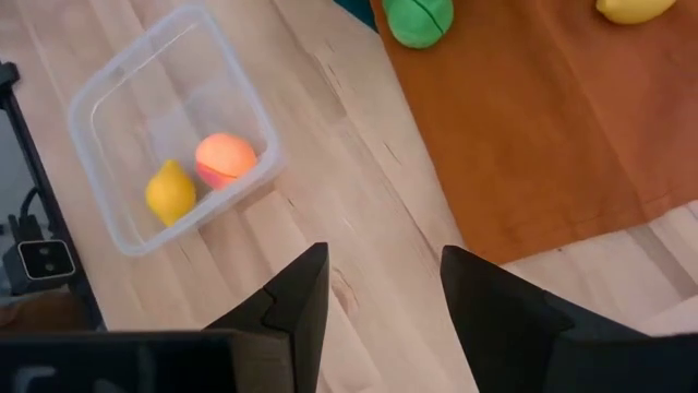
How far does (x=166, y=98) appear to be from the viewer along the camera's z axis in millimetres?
374

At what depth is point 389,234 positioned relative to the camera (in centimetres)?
30.2

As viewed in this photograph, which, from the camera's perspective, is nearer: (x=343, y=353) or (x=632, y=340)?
(x=632, y=340)

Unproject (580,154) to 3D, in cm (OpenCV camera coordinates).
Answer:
(17.6, -3.4, 26.2)

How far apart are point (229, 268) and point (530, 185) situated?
0.274 meters

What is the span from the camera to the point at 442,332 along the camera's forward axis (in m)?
0.285

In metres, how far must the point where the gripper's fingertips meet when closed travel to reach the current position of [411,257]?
0.194

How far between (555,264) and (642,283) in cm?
5.7

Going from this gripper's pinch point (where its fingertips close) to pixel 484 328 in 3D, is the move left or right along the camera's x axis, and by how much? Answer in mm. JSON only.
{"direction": "right", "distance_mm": 22}

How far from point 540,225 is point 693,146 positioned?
0.368 feet

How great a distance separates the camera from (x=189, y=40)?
0.373 m

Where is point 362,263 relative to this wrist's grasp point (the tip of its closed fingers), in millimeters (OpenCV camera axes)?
(4, 36, 197)

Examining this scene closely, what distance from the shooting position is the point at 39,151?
41.9cm

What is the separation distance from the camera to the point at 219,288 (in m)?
0.340

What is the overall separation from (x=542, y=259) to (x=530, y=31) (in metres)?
0.179

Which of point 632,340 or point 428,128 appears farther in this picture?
point 428,128

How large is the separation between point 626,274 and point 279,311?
289 mm

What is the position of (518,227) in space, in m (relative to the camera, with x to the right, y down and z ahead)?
(0.134, 0.021, 0.272)

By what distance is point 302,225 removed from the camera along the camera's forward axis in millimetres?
323

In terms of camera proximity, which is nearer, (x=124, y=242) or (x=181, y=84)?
(x=124, y=242)

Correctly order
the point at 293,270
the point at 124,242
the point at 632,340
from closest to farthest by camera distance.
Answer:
the point at 632,340 → the point at 293,270 → the point at 124,242

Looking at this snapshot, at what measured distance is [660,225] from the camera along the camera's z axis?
25.0cm

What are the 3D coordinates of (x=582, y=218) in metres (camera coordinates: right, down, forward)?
(0.177, 0.014, 0.261)

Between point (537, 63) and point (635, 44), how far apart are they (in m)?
0.066

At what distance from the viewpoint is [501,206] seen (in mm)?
276

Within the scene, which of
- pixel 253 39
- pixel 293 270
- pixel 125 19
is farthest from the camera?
pixel 125 19

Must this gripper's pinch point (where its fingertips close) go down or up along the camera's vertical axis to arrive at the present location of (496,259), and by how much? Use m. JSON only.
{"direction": "down", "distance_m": 0.027}
